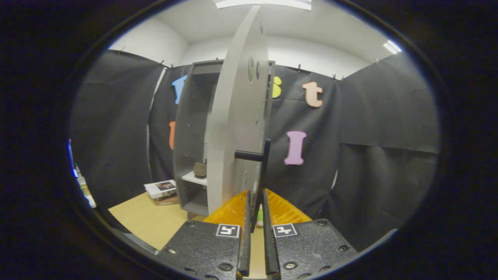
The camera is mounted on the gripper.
distance from camera to the brownish shoe @ (199, 170) (centimeters)?
=> ~55.4 centimetres
Let me know the depth of the spot at (192, 104). Report lengths in centimeters.
=> ~55.2 centimetres
depth from camera for the shoe cabinet @ (191, 156)
Report lengths in centimeters.
=> ~62.4 centimetres
How far apart are the brownish shoe @ (199, 170) and the spot at (338, 219) in real space, point to point (centimeters)?
=> ~121.1 centimetres
For the log: distance between the shoe cabinet @ (191, 156) and the spot at (166, 156) (centimeters)?
=> ~57.1 centimetres
Tell which is farther away: the spot at (166, 156) or the spot at (204, 156).
=> the spot at (166, 156)
How far from the camera would you say the spot at (338, 219) is (centimeters)?
=> ~74.4 centimetres
